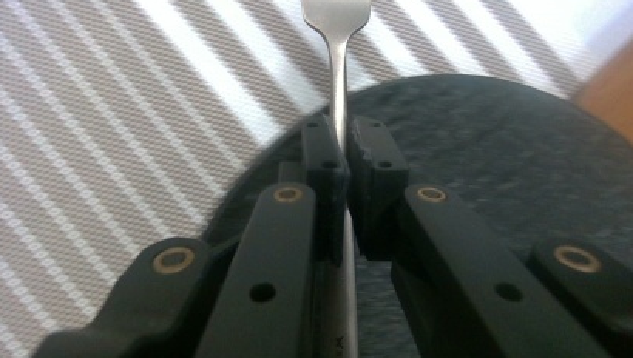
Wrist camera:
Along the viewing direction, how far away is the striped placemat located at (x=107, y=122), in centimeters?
13 centimeters, roughly.

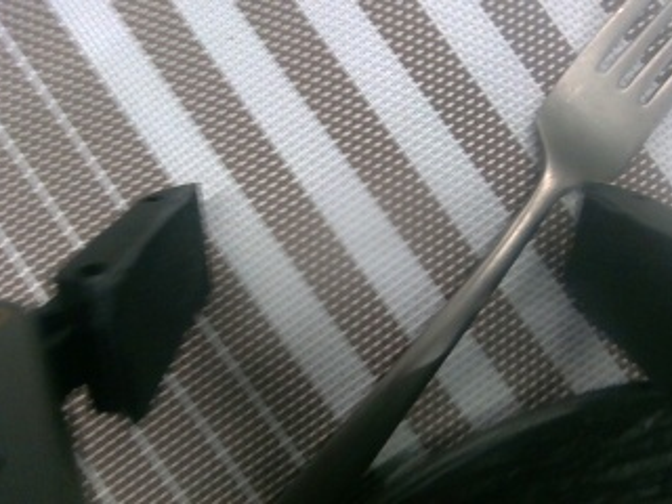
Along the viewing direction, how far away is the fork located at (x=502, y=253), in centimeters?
10 centimeters, roughly.

